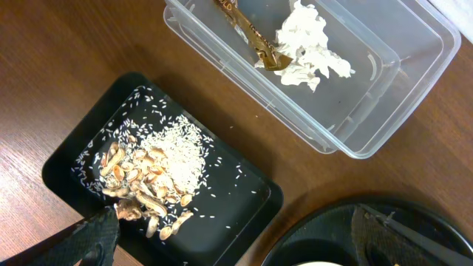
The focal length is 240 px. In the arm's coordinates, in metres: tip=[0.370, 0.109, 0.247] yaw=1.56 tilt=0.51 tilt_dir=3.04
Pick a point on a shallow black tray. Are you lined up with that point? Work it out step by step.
Shallow black tray: pixel (208, 244)
Going straight down, the gripper lands at: (228, 167)
Offset right in the picture ~ -0.028 m
Offset up in the picture ~ -0.110 m
Picture right, in the arm's axes = (cos(yaw), sin(yaw)) = (cos(1.56), sin(1.56)) = (0.011, 1.000)
Picture up, in the arm's axes = (-sin(yaw), cos(yaw)) = (-1.000, 0.011)
Move = offset right * picture right + offset up * picture up = -0.028 * (0.011, 1.000) + (-0.110) * (-1.000, 0.011) = (0.110, -0.029) m
Target = tip + move = (0.370, 0.109) + (0.110, -0.029) = (0.480, 0.080) m
Length of the move = sqrt(0.110**2 + (-0.029)**2) = 0.114 m
Lined up (within 0.02 m)? 0.114 >= 0.02, so no
